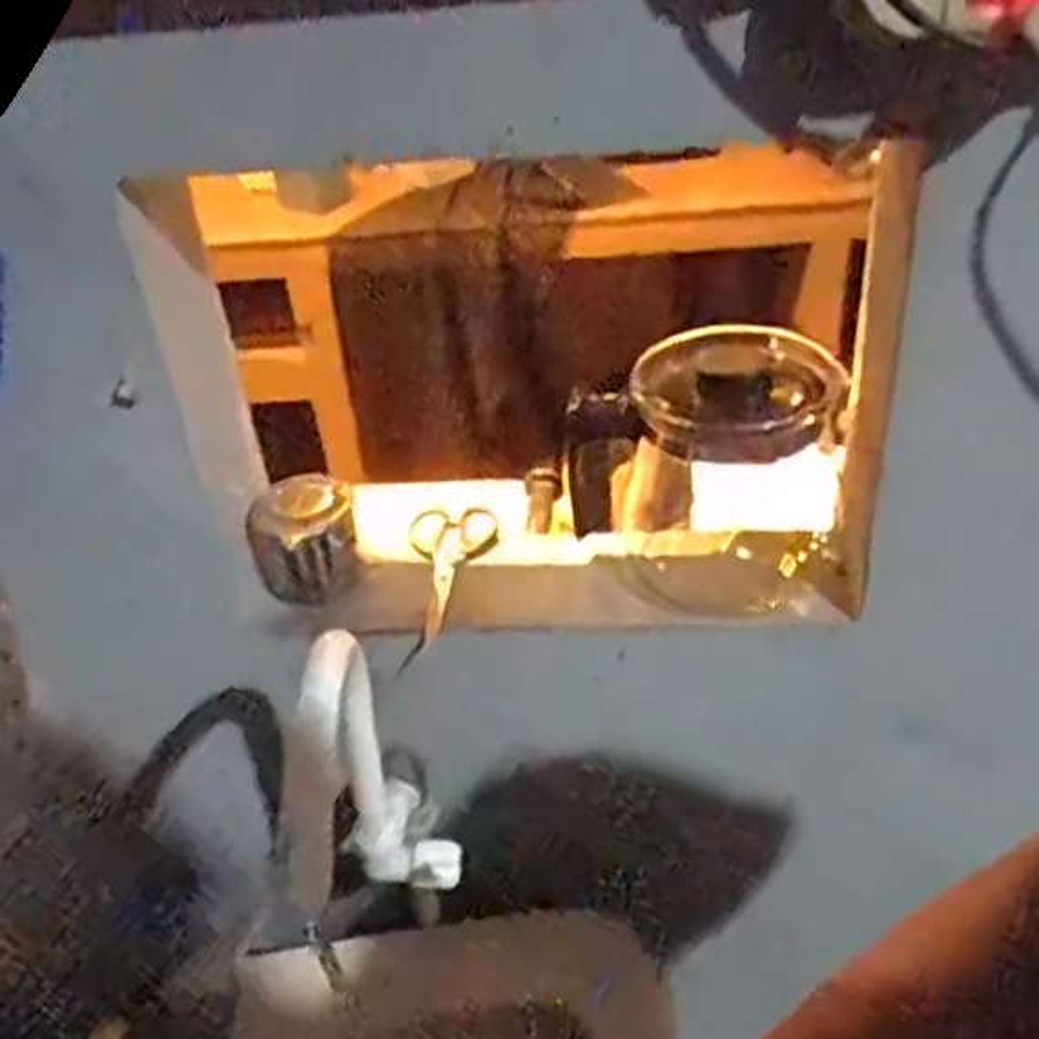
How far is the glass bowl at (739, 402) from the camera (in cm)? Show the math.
Edges: (628, 392), (849, 392)
Physical span ≈ 13.8 cm
Apparent span = 849 - 628 = 221 px
Focal length ≈ 1060 px
Depth = focal length · physical span / apparent span = 1060 · 13.8 / 221 = 66.2 cm
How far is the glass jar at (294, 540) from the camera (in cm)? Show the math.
Edges: (304, 473), (304, 606)
Physical span ≈ 9.1 cm
Apparent span = 606 - 473 = 133 px
Depth = focal length · physical span / apparent span = 1060 · 9.1 / 133 = 72.5 cm
